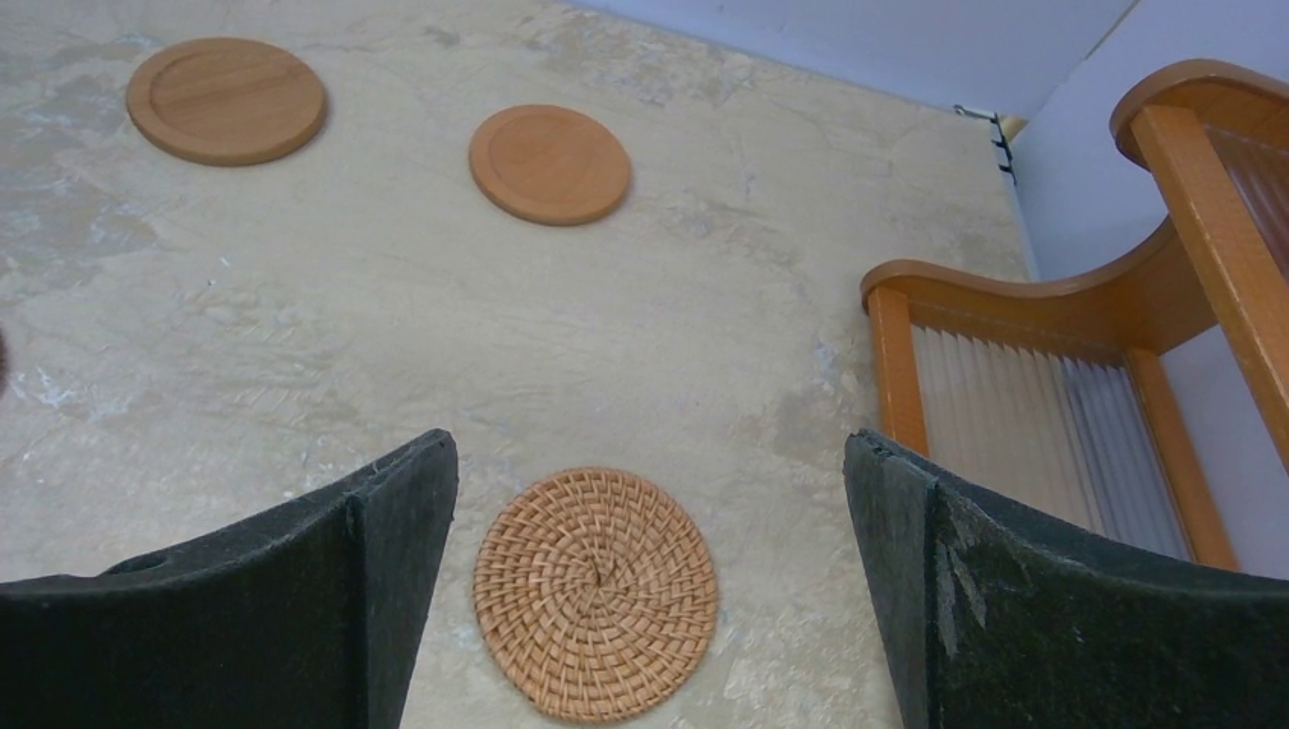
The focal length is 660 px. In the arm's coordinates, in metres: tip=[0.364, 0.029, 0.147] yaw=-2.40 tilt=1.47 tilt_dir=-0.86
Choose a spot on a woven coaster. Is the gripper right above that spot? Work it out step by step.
Woven coaster: pixel (593, 568)
Spot straight below the gripper: (579, 592)
Error right in the image ~ 0.006 m
Error up in the image ~ 0.009 m
Image right, in the arm's axes = (cos(yaw), sin(yaw)) = (cos(-2.40), sin(-2.40)) = (-0.737, -0.675)
Image up, in the arm's axes = (-sin(yaw), cos(yaw)) = (0.675, -0.737)
Move = error right * image right + error up * image up = 0.006 * (-0.737, -0.675) + 0.009 * (0.675, -0.737) = (0.002, -0.011) m
New position = tip + move = (0.364, 0.029) + (0.002, -0.011) = (0.366, 0.018) m
Distance to move = sqrt(0.002**2 + (-0.011)**2) = 0.011 m
Lined up (within 0.02 m)? 0.011 < 0.02, so yes
